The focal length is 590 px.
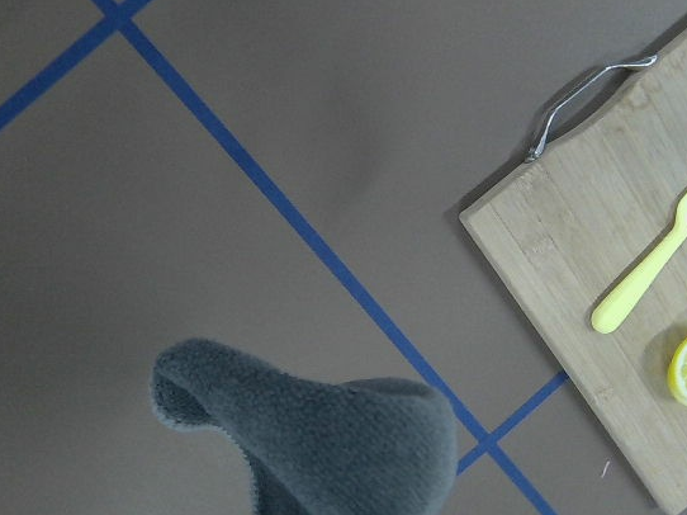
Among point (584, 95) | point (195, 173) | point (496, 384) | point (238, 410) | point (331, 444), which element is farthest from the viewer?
point (496, 384)

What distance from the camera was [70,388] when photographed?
39.2cm

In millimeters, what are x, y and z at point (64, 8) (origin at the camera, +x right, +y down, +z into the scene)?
(-165, -147, 345)

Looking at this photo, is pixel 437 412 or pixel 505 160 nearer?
pixel 437 412

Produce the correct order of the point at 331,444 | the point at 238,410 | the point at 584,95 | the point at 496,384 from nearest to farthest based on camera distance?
the point at 331,444 → the point at 238,410 → the point at 584,95 → the point at 496,384

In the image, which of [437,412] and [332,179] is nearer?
[437,412]

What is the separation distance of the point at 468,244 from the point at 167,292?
0.212 metres

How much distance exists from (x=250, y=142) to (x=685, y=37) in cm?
30.9

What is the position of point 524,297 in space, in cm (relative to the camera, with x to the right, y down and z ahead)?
(13.0, 2.9, 42.6)

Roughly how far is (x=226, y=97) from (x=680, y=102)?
315 millimetres

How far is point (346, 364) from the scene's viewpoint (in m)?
0.427

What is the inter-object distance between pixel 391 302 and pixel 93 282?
0.201m

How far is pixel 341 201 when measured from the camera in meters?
0.401

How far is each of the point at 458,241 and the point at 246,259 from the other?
0.150 metres

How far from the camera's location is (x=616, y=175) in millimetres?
419

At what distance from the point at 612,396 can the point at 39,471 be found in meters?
0.422

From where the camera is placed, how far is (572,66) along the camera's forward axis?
16.20 inches

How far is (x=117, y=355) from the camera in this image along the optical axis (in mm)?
394

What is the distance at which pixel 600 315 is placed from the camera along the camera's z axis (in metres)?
0.433

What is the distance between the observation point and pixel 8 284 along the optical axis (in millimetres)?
371

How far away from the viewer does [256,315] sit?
1.332 ft

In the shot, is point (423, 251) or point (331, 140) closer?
point (331, 140)

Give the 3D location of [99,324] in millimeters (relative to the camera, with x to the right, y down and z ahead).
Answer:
(-160, 44, 387)
